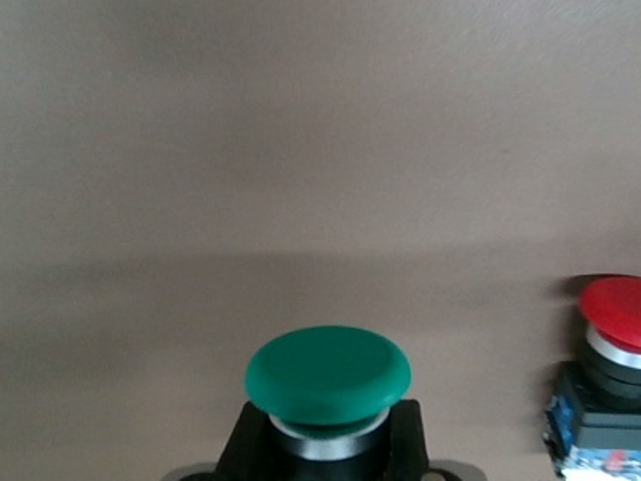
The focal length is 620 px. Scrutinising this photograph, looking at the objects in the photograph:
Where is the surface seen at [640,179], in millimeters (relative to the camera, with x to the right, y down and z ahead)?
(106, -20, 197)

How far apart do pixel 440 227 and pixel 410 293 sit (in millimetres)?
27

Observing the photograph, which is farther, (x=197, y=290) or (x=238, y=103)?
(x=197, y=290)

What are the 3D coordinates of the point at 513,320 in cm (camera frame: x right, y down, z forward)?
(7.0, 2.9, 22.1)

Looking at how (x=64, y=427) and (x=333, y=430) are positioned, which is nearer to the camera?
(x=333, y=430)

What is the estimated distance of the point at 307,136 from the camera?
19.9 centimetres

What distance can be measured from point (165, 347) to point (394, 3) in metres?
0.145

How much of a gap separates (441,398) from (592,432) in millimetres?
55

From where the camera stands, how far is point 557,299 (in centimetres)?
21.6

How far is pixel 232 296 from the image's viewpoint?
8.81 inches

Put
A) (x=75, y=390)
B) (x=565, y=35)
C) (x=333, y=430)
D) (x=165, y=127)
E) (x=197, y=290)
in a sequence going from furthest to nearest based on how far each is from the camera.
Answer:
1. (x=75, y=390)
2. (x=197, y=290)
3. (x=165, y=127)
4. (x=565, y=35)
5. (x=333, y=430)

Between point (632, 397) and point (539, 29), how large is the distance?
12.3 cm

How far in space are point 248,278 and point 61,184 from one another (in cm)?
6.9

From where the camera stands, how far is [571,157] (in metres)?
0.195

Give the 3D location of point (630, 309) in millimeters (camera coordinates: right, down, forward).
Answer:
(101, 23, 195)

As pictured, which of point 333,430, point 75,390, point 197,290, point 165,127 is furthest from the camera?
point 75,390

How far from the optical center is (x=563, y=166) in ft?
0.646

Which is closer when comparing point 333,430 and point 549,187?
point 333,430

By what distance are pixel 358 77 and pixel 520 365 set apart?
0.399 ft

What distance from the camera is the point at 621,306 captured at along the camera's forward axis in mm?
197

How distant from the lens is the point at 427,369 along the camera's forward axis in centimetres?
23.1

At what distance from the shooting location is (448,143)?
7.73 inches

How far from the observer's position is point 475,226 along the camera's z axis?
0.207m
